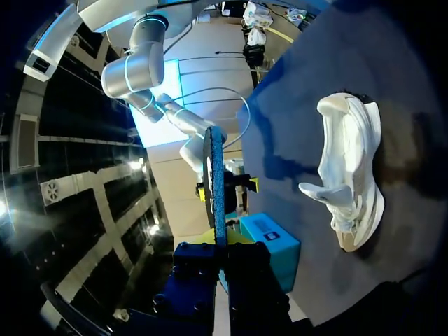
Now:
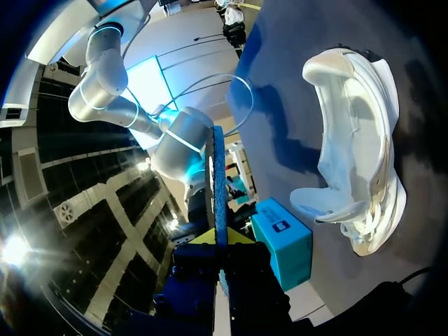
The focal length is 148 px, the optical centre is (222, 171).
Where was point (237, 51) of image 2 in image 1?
[252, 72]
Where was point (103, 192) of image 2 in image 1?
[92, 181]
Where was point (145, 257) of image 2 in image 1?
[121, 255]
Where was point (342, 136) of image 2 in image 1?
[336, 154]
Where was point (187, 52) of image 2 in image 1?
[207, 63]
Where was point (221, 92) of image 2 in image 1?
[231, 108]
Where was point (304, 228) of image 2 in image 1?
[293, 239]
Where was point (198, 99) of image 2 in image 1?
[207, 111]
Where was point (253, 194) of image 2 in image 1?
[242, 211]
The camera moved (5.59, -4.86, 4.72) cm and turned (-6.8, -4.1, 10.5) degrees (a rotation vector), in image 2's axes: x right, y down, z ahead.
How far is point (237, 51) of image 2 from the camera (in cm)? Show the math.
In image 1: (252, 72)
Lens distortion: too large to triangulate
Estimated depth ≈ 171.5 cm
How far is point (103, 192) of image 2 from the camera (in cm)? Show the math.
In image 1: (92, 181)
Lens distortion: too large to triangulate
Estimated depth ≈ 314.8 cm
